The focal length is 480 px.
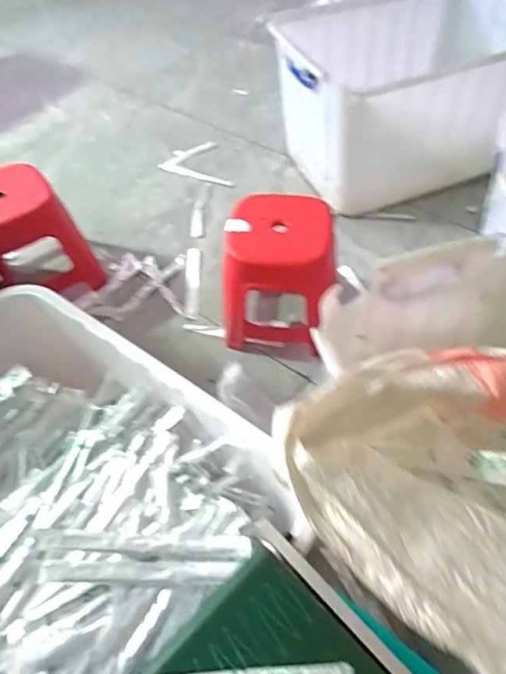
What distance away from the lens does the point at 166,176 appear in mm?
1796

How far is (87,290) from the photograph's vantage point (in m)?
1.442

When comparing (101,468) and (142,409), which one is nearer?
(101,468)

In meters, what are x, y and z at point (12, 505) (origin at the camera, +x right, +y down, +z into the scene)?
(-0.357, 0.250, 0.746)

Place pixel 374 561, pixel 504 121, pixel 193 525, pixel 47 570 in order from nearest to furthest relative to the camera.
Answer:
1. pixel 374 561
2. pixel 47 570
3. pixel 193 525
4. pixel 504 121

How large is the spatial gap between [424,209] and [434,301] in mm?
721

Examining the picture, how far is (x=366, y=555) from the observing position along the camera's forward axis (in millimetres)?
344

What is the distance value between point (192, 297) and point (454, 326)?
0.754 m

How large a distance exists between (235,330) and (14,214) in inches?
26.26

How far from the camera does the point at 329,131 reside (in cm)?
140.8

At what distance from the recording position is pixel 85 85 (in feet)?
6.273

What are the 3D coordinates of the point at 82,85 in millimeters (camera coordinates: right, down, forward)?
(-686, -1015, 1895)

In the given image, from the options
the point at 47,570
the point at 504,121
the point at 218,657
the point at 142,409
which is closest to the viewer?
the point at 218,657

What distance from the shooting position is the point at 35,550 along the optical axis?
66.9cm

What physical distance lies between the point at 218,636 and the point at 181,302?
1011 mm

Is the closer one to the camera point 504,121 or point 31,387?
point 31,387

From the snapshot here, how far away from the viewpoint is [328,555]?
100.7 centimetres

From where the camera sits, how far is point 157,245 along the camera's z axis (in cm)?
161.1

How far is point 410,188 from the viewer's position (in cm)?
153.5

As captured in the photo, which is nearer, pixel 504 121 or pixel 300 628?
pixel 300 628

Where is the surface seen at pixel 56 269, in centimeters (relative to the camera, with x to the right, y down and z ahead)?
(-59.5, -20.8, 146.7)

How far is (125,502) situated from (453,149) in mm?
1356

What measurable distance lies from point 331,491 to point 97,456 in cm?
52.6
